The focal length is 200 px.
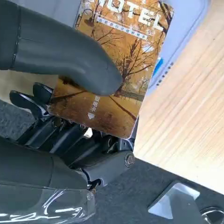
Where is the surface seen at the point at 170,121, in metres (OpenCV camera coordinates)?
(0.063, 0.010, 0.217)

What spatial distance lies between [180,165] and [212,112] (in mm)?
75

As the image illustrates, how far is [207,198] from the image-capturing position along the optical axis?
1518 millimetres

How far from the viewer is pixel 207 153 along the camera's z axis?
0.245 meters

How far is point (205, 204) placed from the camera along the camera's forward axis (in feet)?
5.102

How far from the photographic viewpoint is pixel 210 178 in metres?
0.267

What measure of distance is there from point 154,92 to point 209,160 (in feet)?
0.418

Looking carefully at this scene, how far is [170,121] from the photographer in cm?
21.7

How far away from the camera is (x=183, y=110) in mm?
213

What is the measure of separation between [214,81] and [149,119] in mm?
76

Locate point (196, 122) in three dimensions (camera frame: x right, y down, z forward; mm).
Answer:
(94, 12, 223)

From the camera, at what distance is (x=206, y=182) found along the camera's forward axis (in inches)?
10.55

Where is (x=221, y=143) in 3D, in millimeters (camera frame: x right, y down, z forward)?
(133, 38, 242)

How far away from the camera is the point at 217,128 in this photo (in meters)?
0.231

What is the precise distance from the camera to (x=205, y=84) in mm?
203
